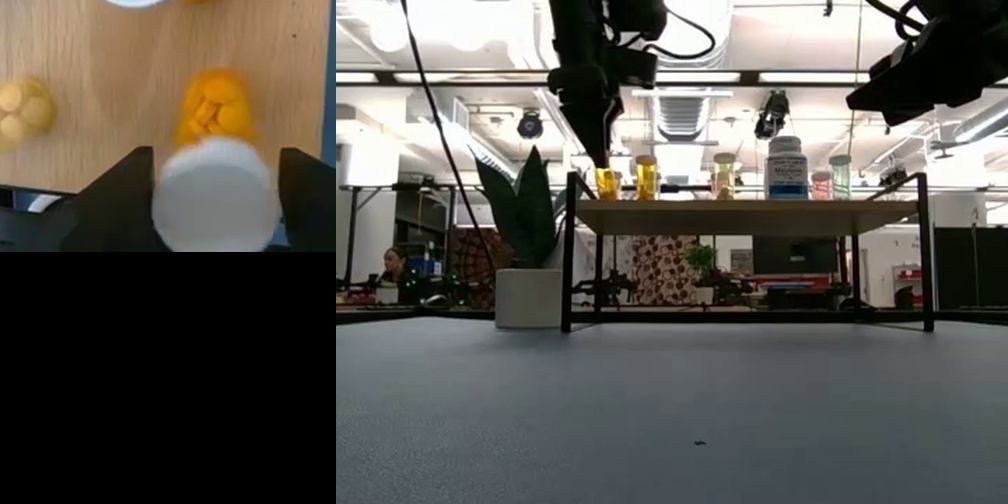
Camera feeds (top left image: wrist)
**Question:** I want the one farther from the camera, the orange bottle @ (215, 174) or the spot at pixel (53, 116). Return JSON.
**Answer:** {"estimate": "spot at pixel (53, 116)"}

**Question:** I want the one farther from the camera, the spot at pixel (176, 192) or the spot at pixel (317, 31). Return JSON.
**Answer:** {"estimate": "spot at pixel (317, 31)"}

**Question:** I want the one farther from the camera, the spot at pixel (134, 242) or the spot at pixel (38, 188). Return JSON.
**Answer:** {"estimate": "spot at pixel (38, 188)"}

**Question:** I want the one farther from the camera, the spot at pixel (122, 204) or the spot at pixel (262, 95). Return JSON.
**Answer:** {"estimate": "spot at pixel (262, 95)"}

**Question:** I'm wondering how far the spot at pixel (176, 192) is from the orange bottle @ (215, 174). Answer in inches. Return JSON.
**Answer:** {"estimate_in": 0.4}

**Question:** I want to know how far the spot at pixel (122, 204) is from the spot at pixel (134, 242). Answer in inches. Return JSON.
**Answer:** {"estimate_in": 0.4}

